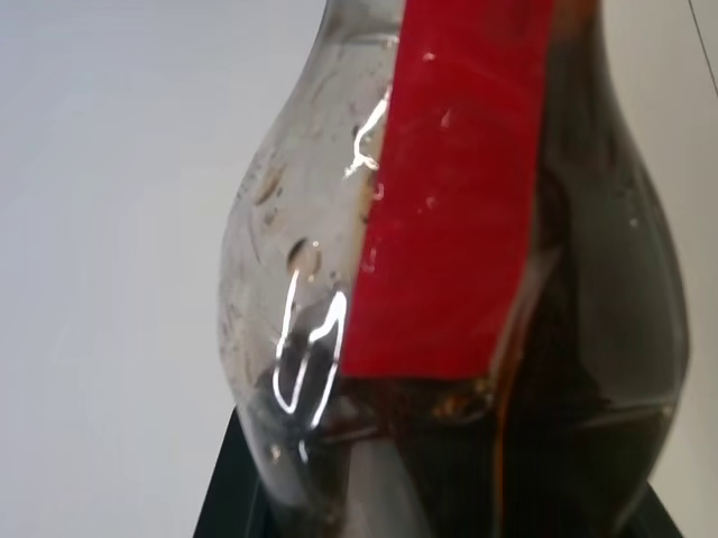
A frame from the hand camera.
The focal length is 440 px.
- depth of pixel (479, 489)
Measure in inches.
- 2.3 inches
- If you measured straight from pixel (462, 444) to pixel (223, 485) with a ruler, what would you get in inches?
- 1.4 inches
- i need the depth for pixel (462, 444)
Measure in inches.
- 2.4 inches
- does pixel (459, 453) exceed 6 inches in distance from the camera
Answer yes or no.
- no
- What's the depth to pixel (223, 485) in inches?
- 2.5 inches
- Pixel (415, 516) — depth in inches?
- 2.3 inches
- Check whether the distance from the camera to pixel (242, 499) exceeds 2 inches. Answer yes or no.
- yes
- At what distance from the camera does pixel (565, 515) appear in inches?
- 2.3 inches
